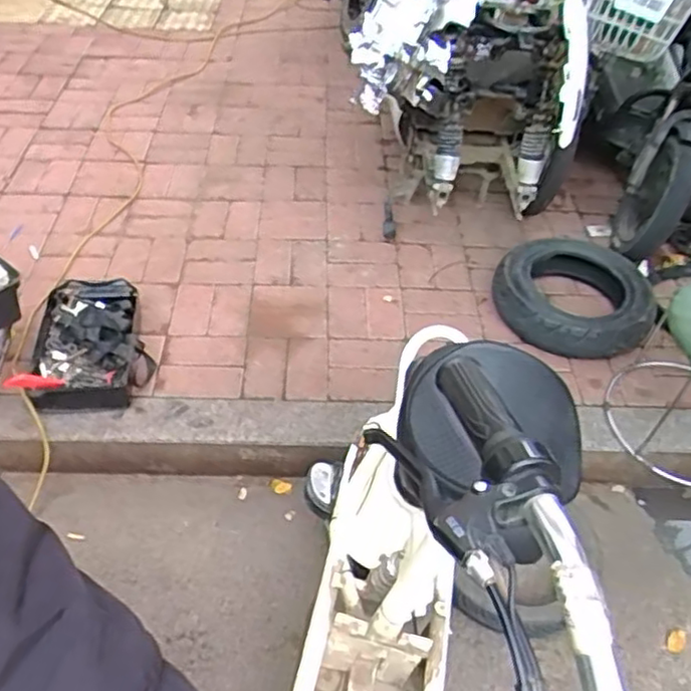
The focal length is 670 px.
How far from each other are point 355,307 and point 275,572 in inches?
27.18

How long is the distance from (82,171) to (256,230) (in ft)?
2.012

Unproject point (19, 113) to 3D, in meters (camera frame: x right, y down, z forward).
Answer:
(-1.082, -0.768, 2.235)

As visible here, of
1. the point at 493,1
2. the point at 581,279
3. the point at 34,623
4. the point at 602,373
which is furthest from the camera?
the point at 581,279

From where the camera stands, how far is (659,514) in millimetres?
1500

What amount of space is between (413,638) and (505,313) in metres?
0.882

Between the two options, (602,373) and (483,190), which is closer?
(602,373)

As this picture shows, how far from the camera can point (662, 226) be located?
1784 mm

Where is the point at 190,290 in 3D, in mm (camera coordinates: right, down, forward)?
(-405, -143, 1757)

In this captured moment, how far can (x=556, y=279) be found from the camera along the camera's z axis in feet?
5.878

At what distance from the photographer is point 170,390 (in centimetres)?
152.1

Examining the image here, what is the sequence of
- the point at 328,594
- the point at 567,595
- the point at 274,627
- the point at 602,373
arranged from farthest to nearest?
the point at 602,373, the point at 274,627, the point at 328,594, the point at 567,595

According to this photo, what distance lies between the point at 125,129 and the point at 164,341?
94.1 centimetres

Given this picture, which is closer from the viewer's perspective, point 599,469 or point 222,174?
point 599,469

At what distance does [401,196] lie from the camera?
201.4 centimetres

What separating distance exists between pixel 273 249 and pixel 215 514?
75.3cm

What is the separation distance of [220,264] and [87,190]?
535 millimetres

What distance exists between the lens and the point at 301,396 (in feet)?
5.068

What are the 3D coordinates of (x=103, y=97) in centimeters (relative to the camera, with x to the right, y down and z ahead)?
(-84.1, -86.2, 234.5)

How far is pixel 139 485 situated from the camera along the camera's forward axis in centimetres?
149.4

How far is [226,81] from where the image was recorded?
248.0 cm

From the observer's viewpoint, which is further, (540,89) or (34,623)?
(540,89)

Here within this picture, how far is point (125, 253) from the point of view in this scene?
6.088ft
